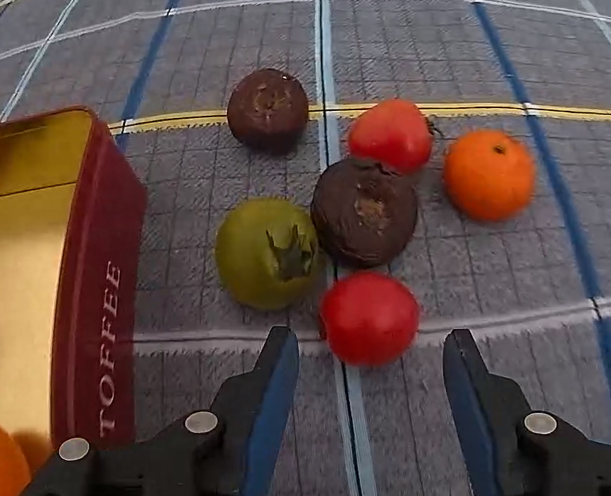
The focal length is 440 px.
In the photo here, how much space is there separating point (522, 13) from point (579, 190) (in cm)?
14.9

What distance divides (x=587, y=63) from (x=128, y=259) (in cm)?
27.4

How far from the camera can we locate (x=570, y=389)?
0.133 metres

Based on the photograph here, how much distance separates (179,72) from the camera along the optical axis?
8.73 inches

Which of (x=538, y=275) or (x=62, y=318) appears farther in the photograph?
(x=538, y=275)

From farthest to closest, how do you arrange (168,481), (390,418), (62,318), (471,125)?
(471,125) → (390,418) → (62,318) → (168,481)

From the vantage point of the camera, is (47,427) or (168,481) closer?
(168,481)

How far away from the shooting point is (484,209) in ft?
0.508

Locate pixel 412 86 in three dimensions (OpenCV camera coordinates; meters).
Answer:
(0.052, -0.082, 0.205)

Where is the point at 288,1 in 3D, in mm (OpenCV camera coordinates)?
(-15, -157, 248)

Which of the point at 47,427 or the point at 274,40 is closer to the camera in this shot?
the point at 47,427

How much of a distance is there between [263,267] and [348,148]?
6.5 centimetres

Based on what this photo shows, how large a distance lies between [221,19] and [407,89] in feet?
0.423

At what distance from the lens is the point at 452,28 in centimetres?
22.8

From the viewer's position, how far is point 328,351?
5.87 inches

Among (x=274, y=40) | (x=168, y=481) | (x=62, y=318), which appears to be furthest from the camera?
(x=274, y=40)

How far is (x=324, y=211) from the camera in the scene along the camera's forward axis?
148mm

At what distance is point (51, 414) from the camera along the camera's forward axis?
9.7 centimetres

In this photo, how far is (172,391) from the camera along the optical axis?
14.6 centimetres

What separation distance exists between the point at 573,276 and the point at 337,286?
0.099 meters

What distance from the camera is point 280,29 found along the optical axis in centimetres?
23.3

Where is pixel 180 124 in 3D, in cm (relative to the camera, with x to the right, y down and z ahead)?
(-6.3, -6.0, 20.3)

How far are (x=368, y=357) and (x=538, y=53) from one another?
21.0 centimetres
